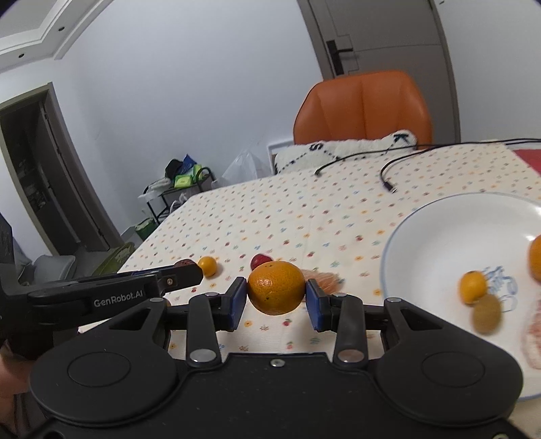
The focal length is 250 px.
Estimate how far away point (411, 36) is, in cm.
108.5
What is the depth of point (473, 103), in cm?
101.6
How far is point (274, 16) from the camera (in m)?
1.217
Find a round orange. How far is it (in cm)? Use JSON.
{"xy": [276, 288], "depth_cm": 12.6}
